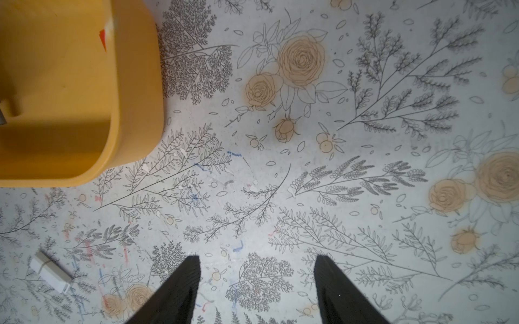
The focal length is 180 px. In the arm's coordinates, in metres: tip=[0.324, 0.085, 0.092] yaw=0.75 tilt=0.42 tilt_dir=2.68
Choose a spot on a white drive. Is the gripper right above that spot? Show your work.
White drive: pixel (50, 272)
Going straight down, the gripper lands at: (271, 212)
Offset right in the image ≈ -0.258 m
Offset up in the image ≈ -0.082 m
Image right, in the arm's axes = (cos(yaw), sin(yaw)) = (cos(0.75), sin(0.75)) = (0.732, 0.682)
Image up, in the arm's axes = (-sin(yaw), cos(yaw)) = (-0.682, 0.732)
Move = offset right × image right + offset up × image up = -0.258 × (0.732, 0.682) + (-0.082) × (-0.682, 0.732) = (-0.133, -0.236) m
Goal = tip + move = (0.324, 0.085) + (-0.133, -0.236) = (0.191, -0.151) m
Length of the move = √((-0.133)² + (-0.236)²) = 0.271 m
Lined up (within 0.02 m)? 0.271 ≥ 0.02, so no
